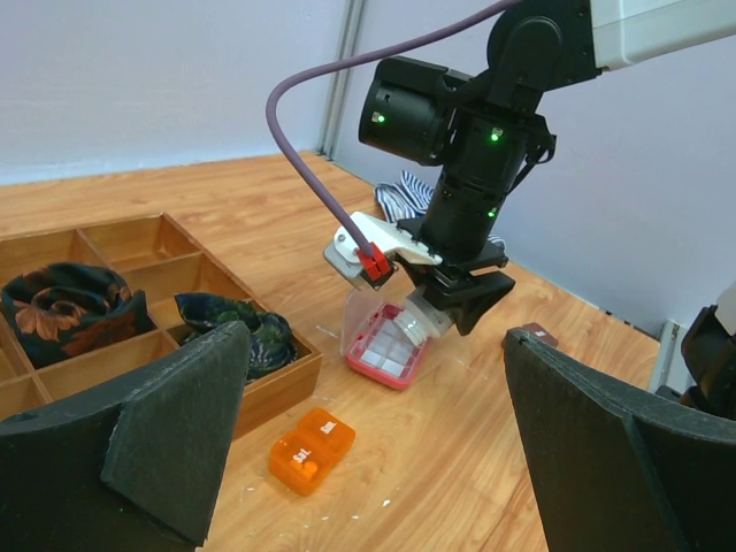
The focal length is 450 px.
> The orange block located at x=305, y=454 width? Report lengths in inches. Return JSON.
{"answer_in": 1.6}
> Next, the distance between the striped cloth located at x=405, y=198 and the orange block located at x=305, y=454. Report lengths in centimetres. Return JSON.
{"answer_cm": 52.6}
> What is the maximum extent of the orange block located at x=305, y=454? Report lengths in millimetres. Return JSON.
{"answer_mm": 57}
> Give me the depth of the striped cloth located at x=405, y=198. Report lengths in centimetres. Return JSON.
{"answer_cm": 75.9}
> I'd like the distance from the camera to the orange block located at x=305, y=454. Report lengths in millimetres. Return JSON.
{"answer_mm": 313}
